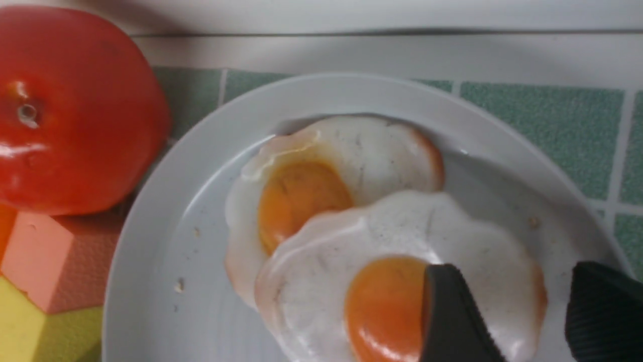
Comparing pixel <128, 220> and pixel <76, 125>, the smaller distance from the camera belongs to pixel <76, 125>.
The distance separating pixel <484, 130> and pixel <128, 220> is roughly 13.6 cm.
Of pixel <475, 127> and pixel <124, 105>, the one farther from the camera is pixel <124, 105>.
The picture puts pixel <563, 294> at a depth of 12.8 cm.
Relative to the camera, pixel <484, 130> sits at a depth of 13.2 cm.
